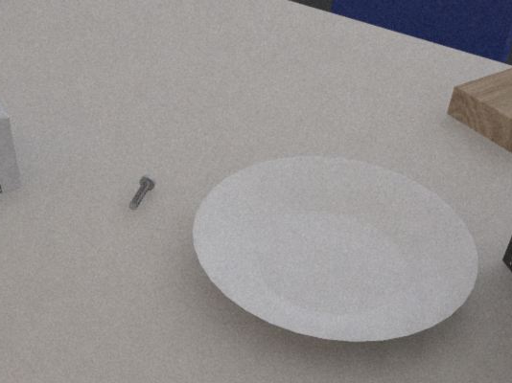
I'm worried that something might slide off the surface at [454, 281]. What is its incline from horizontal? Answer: 31 degrees
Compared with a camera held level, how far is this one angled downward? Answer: 36 degrees
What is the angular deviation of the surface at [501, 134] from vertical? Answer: 0 degrees
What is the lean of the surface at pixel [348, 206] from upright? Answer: 61 degrees
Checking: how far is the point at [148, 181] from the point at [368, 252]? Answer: 14cm
